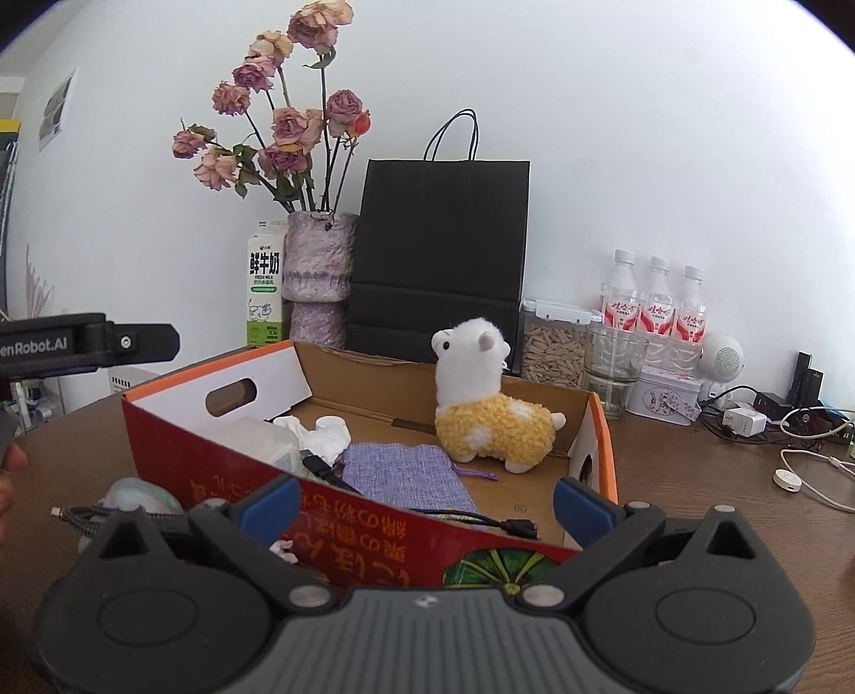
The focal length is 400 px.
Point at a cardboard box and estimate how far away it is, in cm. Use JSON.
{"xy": [354, 538], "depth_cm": 17.6}
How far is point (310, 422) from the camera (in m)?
0.40
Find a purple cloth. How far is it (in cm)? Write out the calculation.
Position in the image: (399, 475)
Edge pixels: (343, 472), (458, 479)
Apparent size = sqrt((458 - 343)^2 + (479 - 472)^2) = 115 px
Actual size: about 9.0 cm
Distance = focal length * actual size / apparent size = 400 * 9.0 / 115 = 31.3 cm
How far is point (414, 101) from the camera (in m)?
0.58
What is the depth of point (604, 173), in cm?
53.8
